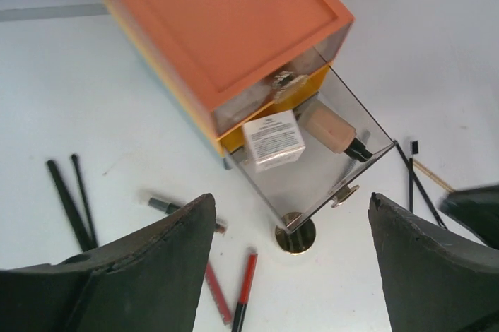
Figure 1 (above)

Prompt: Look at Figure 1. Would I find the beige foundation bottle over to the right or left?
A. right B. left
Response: A

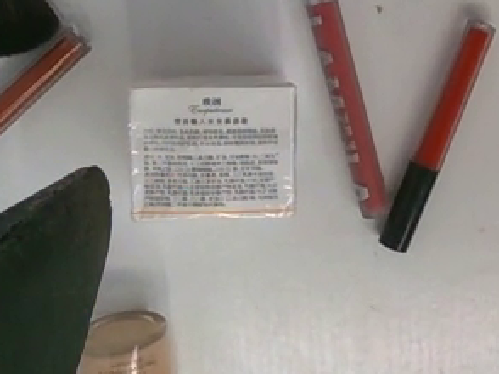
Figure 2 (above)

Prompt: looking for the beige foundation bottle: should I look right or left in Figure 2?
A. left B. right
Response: A

